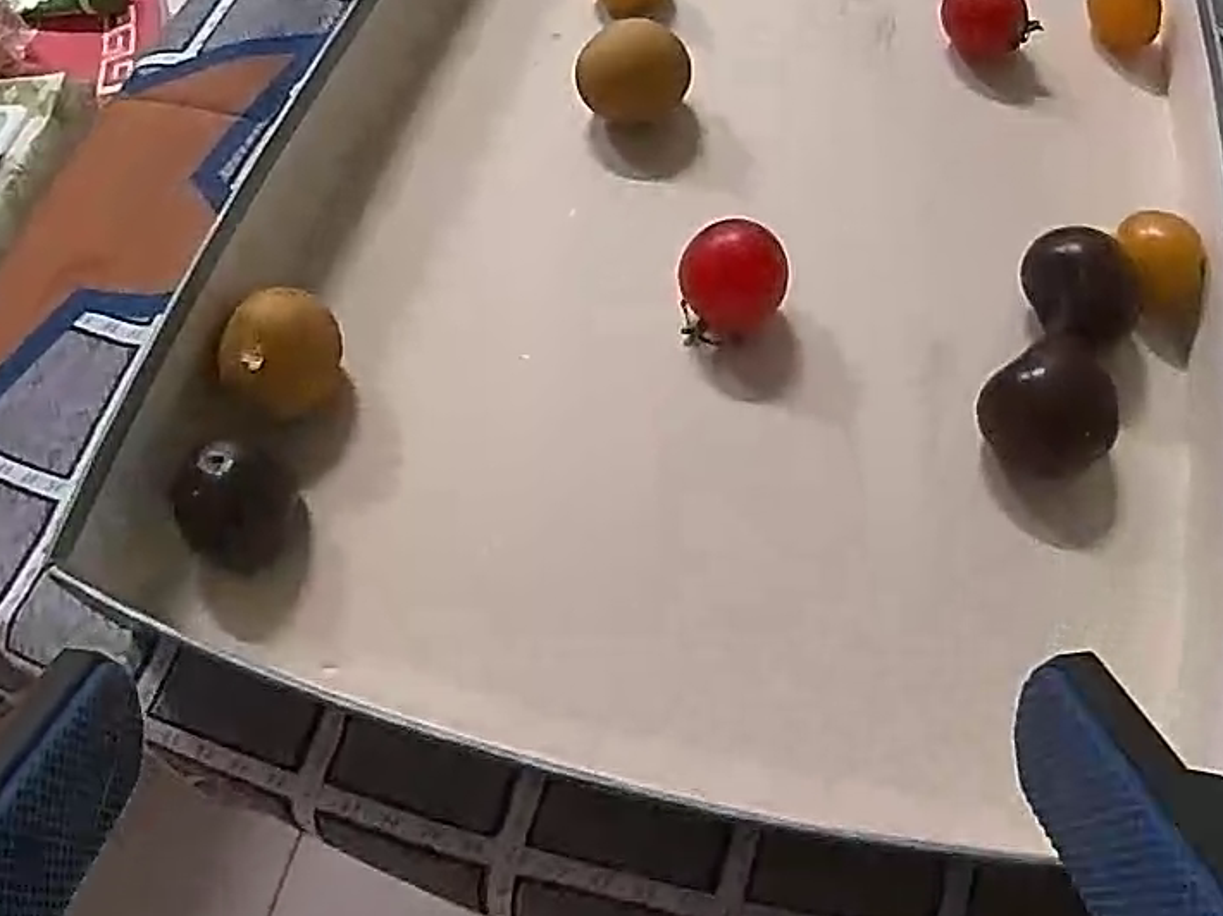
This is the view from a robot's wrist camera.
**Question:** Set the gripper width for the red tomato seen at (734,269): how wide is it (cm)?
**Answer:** 2.2 centimeters.

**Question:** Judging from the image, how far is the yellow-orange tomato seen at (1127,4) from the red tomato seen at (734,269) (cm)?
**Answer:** 15.0 centimeters.

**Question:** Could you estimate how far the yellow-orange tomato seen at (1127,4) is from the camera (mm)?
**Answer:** 252 millimeters.

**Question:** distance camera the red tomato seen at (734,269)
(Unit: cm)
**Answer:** 20.7 centimeters.

